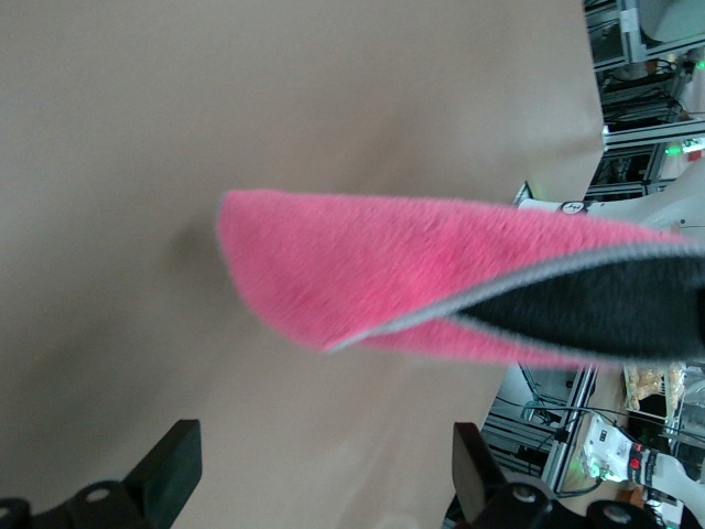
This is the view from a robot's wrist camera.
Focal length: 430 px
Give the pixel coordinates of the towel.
(442, 277)
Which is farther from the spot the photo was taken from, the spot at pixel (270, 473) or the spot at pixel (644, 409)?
The spot at pixel (644, 409).
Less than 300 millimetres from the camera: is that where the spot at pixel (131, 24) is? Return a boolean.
False
